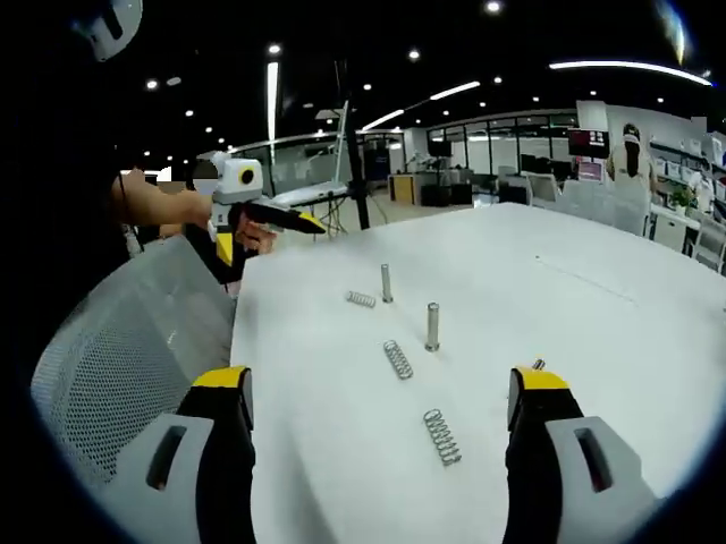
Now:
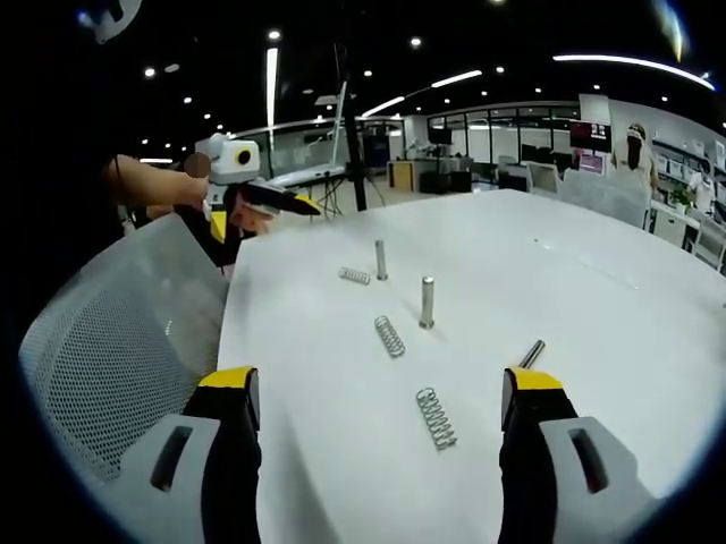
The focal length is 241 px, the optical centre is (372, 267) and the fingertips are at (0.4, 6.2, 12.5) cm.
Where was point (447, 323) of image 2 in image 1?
[451, 345]
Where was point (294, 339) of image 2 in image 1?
[304, 363]
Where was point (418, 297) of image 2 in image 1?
[423, 321]
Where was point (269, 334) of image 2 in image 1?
[279, 358]
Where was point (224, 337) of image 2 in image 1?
[233, 359]
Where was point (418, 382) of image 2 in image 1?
[425, 404]
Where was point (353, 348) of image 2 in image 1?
[362, 371]
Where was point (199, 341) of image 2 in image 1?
[206, 360]
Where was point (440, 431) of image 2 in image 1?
[446, 448]
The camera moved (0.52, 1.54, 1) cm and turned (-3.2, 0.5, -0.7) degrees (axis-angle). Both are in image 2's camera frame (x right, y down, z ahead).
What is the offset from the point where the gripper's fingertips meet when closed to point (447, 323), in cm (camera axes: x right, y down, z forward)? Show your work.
In image 1: (451, 345)
Lens distortion: small
Corrected for the turn = (451, 345) rotated by (3.2, -0.5, 0.7) degrees = (447, 331)
Shift in y = 331 − 323 = 8 px, too small to triangulate
Depth ≈ 25.5 cm
Right of the camera ≈ 8.4 cm
Down from the camera ≈ 6.2 cm
From the fingertips = (right, down, depth) − fingertips = (8.4, 6.2, 25.5) − (0.4, 6.2, 12.5) = (8.0, 0.0, 13.0) cm
If I closed now, would that point be between the fingertips? no
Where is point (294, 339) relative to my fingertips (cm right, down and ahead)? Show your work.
In image 1: (304, 363)
Lens distortion: small
Corrected for the turn = (304, 363) rotated by (3.2, -0.5, 0.7) degrees = (302, 347)
Shift in x = 302 − 294 = 8 px, too small to triangulate
Depth ≈ 25.3 cm
Right of the camera ≈ -8.8 cm
Down from the camera ≈ 8.1 cm
From the fingertips = (right, down, depth) − fingertips = (-8.8, 8.1, 25.3) − (0.4, 6.2, 12.5) = (-9.2, 1.9, 12.8) cm
If I closed now, would that point be between the fingertips? no
